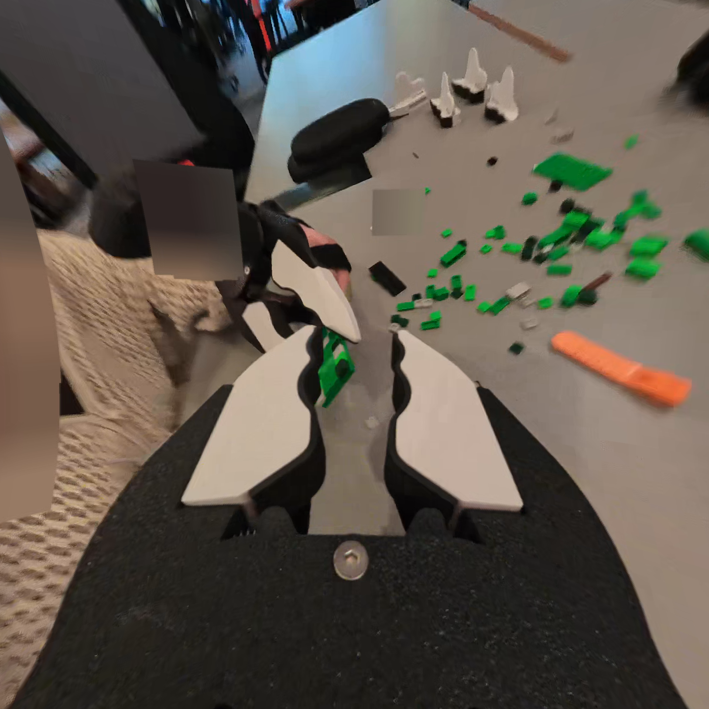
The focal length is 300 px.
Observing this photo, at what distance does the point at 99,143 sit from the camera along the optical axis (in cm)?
51.1

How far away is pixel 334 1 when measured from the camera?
1.908 m

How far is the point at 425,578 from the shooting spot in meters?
0.047

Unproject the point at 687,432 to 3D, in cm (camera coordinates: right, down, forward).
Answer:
(18.9, 4.4, 16.9)

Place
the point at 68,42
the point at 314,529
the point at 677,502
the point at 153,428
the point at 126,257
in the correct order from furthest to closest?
the point at 68,42 → the point at 153,428 → the point at 314,529 → the point at 126,257 → the point at 677,502

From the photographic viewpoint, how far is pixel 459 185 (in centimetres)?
35.0

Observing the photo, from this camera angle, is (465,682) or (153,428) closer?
(465,682)

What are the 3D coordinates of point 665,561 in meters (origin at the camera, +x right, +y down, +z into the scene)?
(0.153, 0.102, 0.147)

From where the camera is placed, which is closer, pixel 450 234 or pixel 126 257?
pixel 126 257

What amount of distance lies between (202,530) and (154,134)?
28.38 inches

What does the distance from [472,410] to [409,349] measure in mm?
34

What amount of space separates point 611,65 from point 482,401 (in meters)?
0.619

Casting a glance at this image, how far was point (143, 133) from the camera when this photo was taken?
0.527m

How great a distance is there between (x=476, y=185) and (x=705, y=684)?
39.4 cm

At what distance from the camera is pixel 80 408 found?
0.276 m

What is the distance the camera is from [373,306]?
29.9 centimetres

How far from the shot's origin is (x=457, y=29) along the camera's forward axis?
2.236ft
